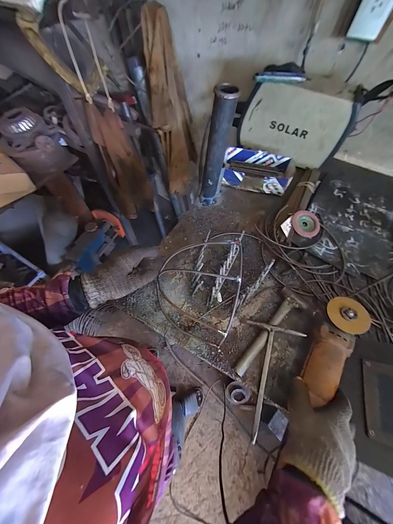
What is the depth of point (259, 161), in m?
0.65
